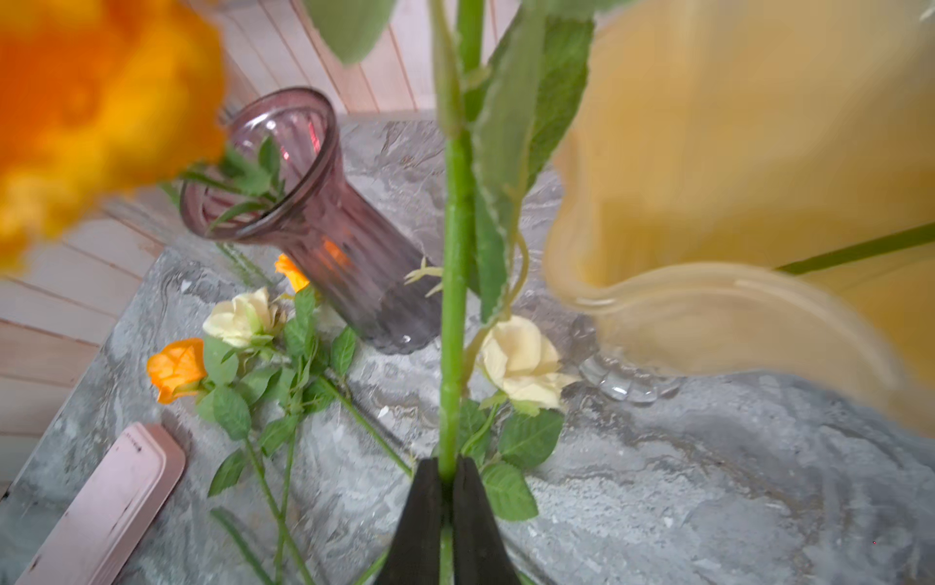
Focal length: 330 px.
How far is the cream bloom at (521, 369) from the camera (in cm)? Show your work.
Actual span ≈ 5.1 cm
Endpoints: (501, 389), (551, 343)
Span in the image = √((551 - 501)² + (389 - 343)²) = 68 px
Distance from the camera = focal length × actual span / span in the image = 330 × 5.1 / 68 = 24.7 cm
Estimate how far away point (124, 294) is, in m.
0.536
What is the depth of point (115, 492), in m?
0.339
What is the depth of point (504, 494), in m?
0.235
